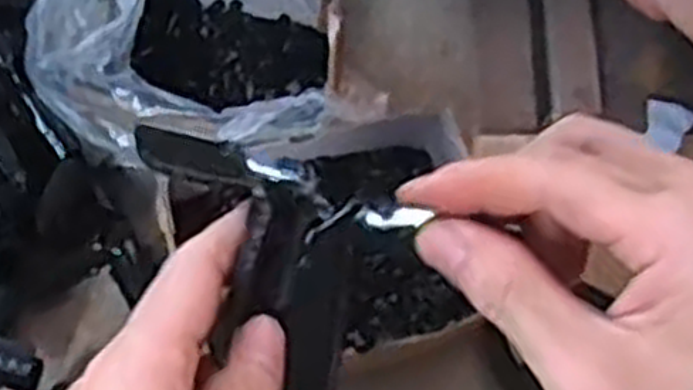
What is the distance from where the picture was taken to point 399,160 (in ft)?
2.579

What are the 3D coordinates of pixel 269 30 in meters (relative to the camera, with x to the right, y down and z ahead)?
(-0.062, -0.133, 0.849)

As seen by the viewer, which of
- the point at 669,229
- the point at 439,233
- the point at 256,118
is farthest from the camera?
the point at 256,118

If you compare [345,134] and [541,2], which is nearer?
[345,134]

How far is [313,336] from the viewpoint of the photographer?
0.329m

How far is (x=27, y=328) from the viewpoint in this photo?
0.701m

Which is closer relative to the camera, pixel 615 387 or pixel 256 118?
pixel 615 387

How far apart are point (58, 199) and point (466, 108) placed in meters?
0.327

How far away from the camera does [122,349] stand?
11.17 inches

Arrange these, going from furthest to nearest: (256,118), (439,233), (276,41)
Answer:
(276,41)
(256,118)
(439,233)

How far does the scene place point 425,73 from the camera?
863 mm

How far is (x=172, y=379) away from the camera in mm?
279

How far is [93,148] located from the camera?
72.6 cm

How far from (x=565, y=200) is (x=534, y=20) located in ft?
1.994

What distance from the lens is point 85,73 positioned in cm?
68.2

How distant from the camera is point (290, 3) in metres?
0.830

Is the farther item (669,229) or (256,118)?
(256,118)

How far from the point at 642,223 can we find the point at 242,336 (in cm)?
11.5

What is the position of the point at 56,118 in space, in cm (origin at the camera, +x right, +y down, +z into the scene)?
(-20.2, -5.3, 72.0)

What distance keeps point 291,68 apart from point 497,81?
0.167 metres

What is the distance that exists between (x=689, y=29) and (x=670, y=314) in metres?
0.529

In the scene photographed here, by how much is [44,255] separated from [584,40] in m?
0.441

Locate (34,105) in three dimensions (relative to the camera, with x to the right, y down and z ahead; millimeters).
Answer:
(-218, -62, 724)
